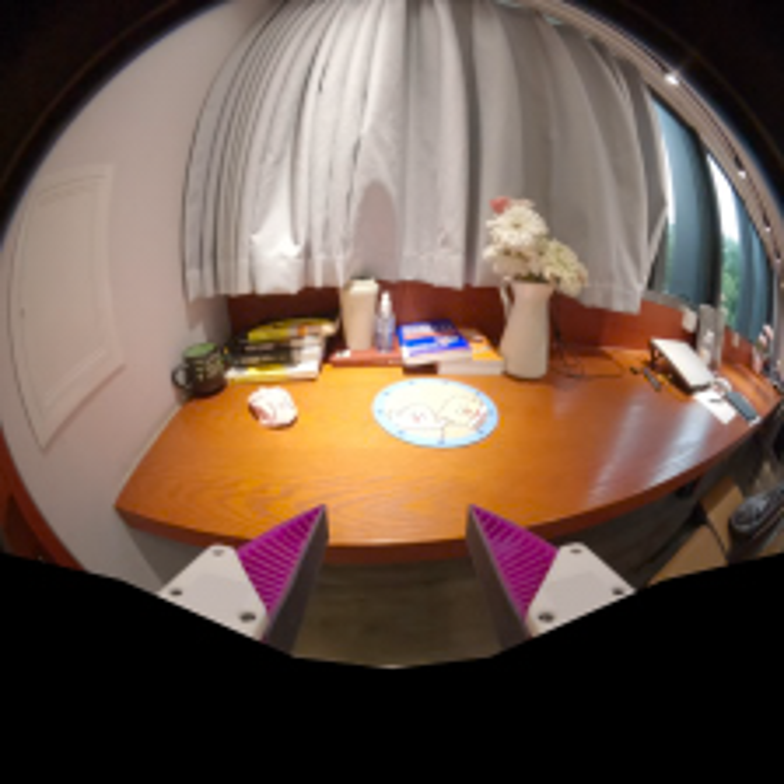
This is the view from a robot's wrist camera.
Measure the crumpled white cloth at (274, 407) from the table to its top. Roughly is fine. 39mm
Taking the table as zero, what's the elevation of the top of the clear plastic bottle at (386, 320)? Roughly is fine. 139mm
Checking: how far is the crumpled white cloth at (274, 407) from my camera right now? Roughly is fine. 486mm
